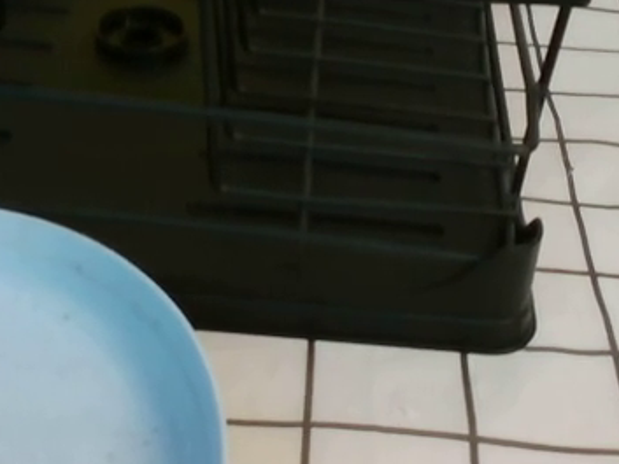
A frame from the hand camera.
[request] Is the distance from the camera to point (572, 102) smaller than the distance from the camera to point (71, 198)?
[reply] No.
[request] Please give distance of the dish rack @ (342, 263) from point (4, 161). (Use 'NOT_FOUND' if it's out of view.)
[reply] Approx. 13.1 centimeters.
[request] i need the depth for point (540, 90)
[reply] Approx. 32.8 centimeters.
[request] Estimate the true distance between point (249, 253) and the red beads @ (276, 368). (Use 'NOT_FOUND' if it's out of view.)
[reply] NOT_FOUND
